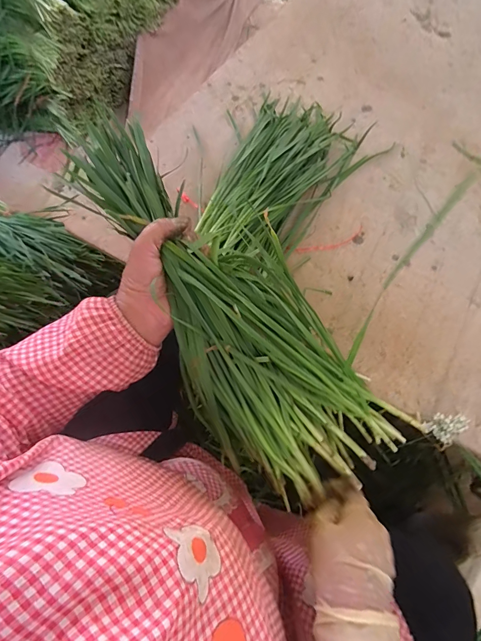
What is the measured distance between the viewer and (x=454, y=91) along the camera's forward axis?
2.323 feet

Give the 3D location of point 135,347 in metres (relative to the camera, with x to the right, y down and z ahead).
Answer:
(-0.096, 0.025, 0.321)

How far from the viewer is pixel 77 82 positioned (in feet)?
3.394

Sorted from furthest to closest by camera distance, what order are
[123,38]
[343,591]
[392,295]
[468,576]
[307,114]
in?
[123,38]
[307,114]
[392,295]
[468,576]
[343,591]

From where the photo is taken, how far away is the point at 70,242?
33.32 inches

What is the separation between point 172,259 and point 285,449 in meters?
0.208

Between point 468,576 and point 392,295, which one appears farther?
point 392,295

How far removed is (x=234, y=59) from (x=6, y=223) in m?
0.652

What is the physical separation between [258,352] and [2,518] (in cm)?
21.8

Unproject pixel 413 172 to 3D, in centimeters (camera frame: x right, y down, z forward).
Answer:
(30.6, -26.1, 62.2)

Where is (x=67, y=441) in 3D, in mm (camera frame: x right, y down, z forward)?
(-142, 99, 288)

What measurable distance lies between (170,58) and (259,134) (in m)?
0.902

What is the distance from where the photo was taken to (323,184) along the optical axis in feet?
1.934

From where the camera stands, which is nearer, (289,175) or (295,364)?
(295,364)

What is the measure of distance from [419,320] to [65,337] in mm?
450

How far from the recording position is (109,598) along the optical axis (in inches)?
6.78

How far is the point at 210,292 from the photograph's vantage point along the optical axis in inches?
12.53

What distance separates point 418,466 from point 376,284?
17.30 inches

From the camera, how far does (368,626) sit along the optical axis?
251 mm

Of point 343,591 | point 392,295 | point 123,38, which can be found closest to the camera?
point 343,591

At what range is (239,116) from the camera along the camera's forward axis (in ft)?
2.202

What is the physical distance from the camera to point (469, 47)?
76.4 centimetres

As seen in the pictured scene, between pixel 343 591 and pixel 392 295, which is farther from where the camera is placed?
pixel 392 295
